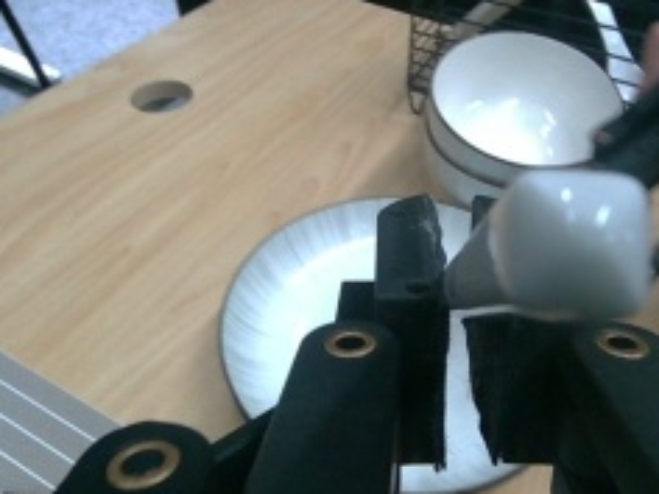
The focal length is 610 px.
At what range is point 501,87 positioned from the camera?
0.38 metres

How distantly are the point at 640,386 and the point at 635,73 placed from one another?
0.42 metres

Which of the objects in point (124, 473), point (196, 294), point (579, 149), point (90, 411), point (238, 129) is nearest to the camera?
point (124, 473)

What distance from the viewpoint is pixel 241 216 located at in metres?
0.41

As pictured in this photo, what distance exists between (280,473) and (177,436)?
14 millimetres

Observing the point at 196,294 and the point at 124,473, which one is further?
the point at 196,294

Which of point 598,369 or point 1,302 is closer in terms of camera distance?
point 598,369

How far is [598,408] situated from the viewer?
6.2 centimetres

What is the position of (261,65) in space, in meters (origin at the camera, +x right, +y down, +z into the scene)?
(-0.060, -0.163, 0.550)

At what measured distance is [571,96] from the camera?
36.5 cm

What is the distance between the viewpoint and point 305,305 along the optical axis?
0.34 metres

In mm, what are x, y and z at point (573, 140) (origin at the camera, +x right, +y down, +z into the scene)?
(146, -63, 348)

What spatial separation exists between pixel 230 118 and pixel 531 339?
449mm

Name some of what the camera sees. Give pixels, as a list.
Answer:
- white spoon (562, 244)

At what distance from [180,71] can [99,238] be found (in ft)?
0.68

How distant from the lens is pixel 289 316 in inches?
13.06

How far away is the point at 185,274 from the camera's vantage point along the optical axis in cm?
37.9

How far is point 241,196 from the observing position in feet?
1.40
